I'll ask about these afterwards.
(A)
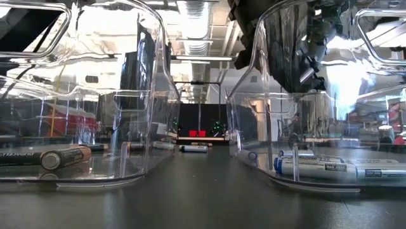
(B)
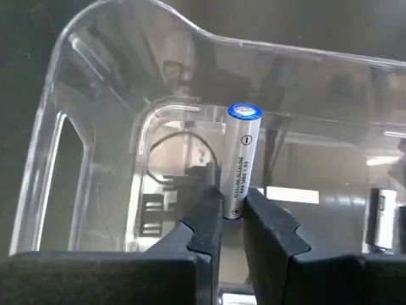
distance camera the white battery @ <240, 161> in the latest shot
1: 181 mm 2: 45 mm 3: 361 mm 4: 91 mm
4: 91 mm
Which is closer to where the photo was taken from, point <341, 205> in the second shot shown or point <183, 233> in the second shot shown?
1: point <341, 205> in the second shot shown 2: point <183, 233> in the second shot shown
2: point <183, 233> in the second shot shown
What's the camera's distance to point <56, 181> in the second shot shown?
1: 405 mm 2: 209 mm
2: 209 mm
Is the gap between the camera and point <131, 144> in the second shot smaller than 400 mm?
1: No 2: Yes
2: Yes
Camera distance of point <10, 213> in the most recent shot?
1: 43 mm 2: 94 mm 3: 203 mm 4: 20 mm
3: 203 mm
